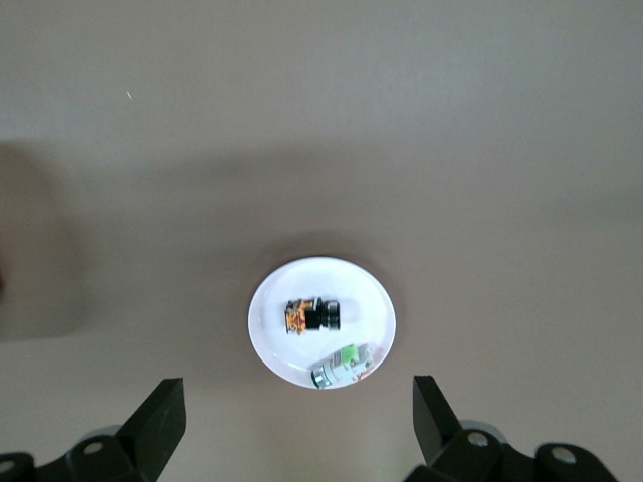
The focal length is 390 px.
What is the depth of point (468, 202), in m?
0.45
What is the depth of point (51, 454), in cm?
58.4
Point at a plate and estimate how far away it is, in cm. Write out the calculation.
Position in the image: (327, 278)
Endpoints: (248, 323), (395, 323)
Span in the image = 395 - 248 = 147 px
Actual span ≈ 18.4 cm
Distance = focal length * actual span / span in the image = 390 * 18.4 / 147 = 48.8 cm
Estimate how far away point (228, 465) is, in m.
0.58
